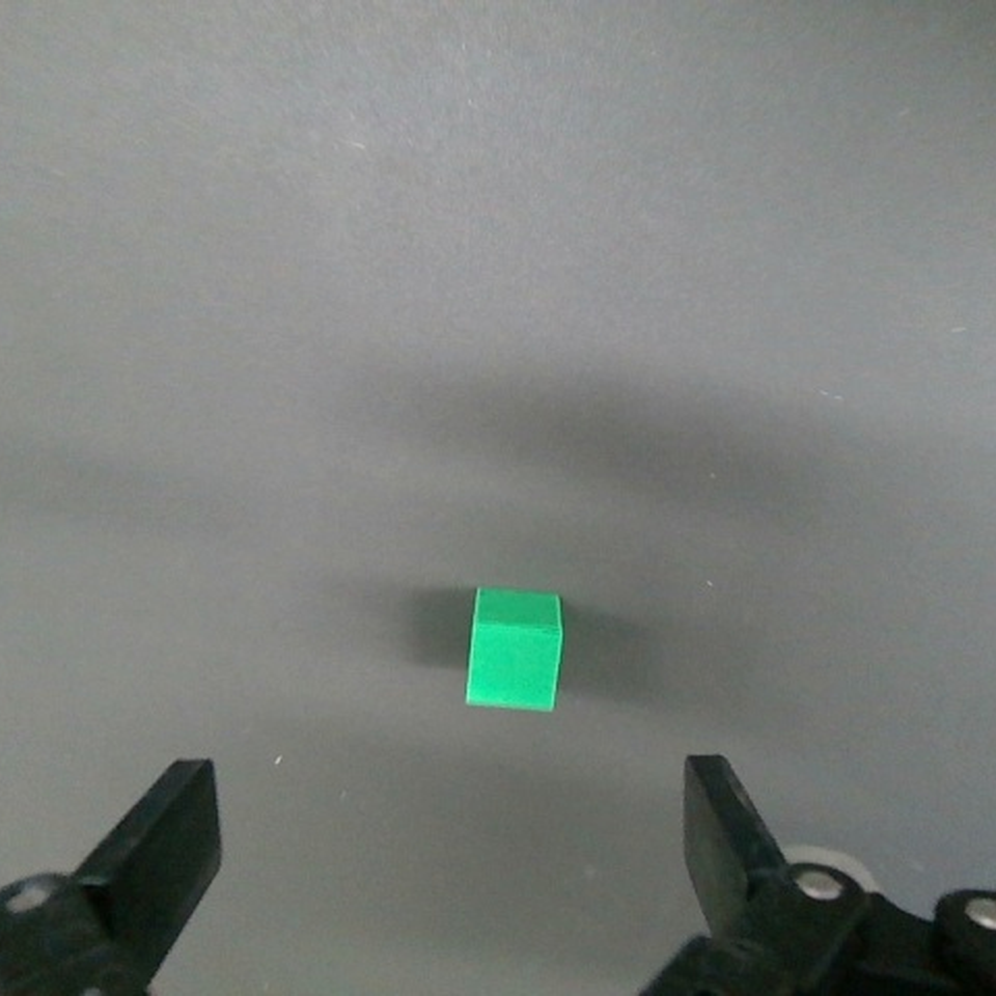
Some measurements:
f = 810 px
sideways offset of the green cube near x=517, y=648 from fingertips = 1.5 centimetres to the right
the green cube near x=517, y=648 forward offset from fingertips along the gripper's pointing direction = 14.2 centimetres
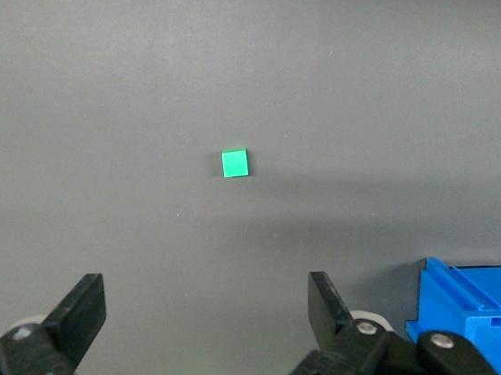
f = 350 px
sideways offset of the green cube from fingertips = 1.8 centimetres to the right
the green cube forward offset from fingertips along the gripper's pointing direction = 35.0 centimetres
